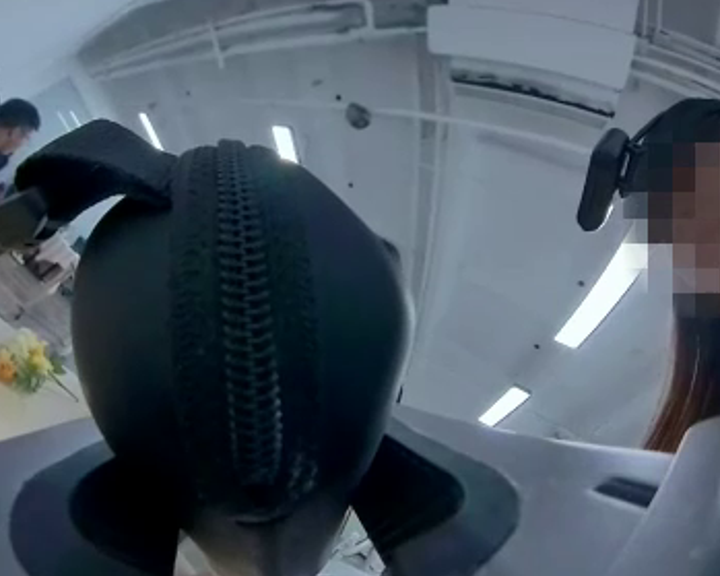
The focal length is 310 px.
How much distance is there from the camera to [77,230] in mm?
3350

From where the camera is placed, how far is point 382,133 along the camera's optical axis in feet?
8.57

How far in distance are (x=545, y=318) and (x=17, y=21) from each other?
4086 millimetres

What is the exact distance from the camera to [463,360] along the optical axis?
4.14 metres

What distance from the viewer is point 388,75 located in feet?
7.21

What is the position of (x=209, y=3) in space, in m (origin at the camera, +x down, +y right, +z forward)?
(-2.686, -1.224, 1.977)

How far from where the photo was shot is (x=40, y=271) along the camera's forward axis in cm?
270.8

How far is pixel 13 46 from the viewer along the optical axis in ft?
1.87

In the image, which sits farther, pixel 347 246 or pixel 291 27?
pixel 291 27

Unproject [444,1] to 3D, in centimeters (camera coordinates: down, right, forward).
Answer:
(-137.1, 52.4, 122.7)

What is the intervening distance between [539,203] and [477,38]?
1.41m

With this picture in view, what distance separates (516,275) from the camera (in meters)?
2.89

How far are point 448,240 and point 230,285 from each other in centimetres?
310.3

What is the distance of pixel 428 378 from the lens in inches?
188.34

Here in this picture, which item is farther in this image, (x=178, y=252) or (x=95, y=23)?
(x=95, y=23)

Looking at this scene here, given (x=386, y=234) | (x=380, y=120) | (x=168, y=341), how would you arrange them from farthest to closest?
1. (x=386, y=234)
2. (x=380, y=120)
3. (x=168, y=341)

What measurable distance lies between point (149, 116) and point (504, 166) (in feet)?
15.12

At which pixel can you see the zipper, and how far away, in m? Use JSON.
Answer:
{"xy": [240, 327], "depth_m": 0.058}
